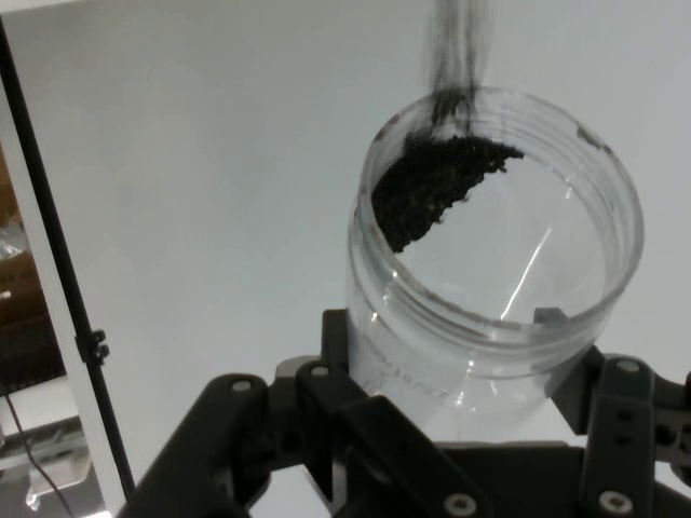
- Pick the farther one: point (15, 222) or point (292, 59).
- point (15, 222)
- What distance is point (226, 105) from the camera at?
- 0.952 m
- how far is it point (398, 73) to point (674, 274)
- 0.477 m
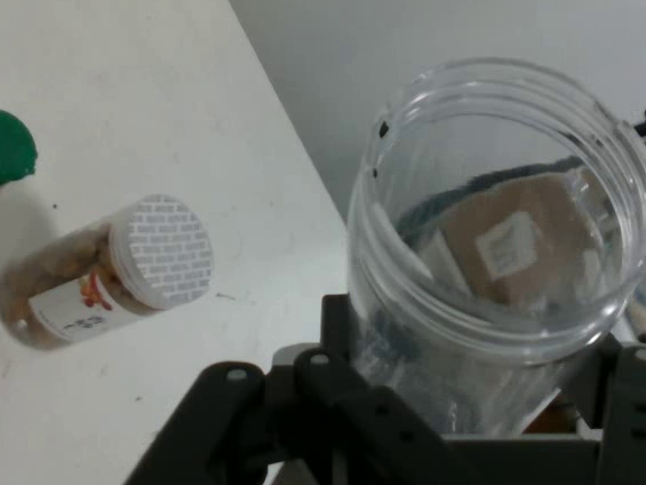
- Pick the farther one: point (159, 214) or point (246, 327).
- point (246, 327)
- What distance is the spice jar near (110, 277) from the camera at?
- 0.376 m
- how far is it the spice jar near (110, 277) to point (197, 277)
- 0.048 m
